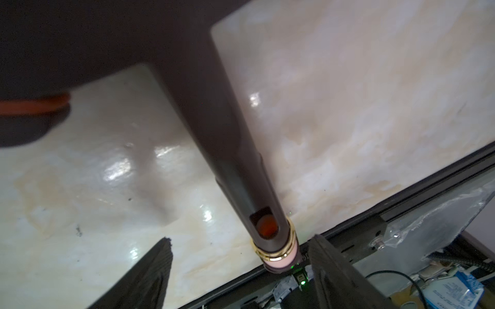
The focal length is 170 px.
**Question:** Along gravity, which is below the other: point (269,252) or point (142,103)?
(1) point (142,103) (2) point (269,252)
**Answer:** 1

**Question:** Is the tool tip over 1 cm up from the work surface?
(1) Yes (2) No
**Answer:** 1

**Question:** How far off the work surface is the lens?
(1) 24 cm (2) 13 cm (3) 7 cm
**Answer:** 3

